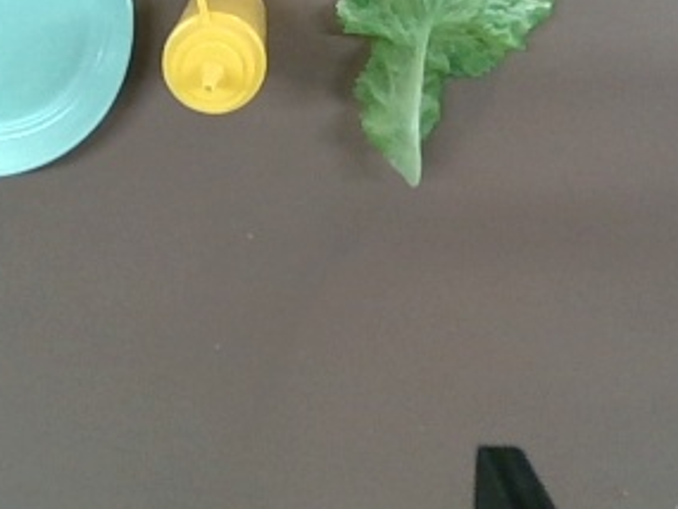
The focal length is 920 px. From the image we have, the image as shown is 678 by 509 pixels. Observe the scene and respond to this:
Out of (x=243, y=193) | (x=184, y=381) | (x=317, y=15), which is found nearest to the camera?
(x=317, y=15)

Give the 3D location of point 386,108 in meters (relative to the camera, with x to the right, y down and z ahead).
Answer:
(0.028, -0.087, 0.541)

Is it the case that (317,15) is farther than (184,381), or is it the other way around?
(184,381)

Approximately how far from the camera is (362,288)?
2.022 ft

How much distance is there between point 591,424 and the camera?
66.4cm

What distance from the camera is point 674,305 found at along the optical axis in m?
0.631

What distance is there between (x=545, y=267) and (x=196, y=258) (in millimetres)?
228

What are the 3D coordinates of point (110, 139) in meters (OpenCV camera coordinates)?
(-0.144, -0.072, 0.568)

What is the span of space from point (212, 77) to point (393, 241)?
0.763 ft

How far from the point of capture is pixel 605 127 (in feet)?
1.908

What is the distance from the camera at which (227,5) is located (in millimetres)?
438

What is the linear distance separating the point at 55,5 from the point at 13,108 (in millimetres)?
70

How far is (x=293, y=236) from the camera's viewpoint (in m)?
0.600

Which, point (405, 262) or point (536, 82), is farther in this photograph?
point (405, 262)

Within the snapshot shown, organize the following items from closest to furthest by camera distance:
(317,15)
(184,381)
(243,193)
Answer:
1. (317,15)
2. (243,193)
3. (184,381)

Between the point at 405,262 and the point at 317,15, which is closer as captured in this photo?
the point at 317,15

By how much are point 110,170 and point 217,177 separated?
6.8cm

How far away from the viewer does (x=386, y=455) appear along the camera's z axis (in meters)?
0.667

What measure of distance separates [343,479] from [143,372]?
160 millimetres

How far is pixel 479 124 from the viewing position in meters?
0.577

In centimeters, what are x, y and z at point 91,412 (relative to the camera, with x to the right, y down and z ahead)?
(-17.1, 10.8, 64.3)

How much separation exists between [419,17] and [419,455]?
1.015 ft

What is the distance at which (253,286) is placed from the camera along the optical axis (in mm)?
612
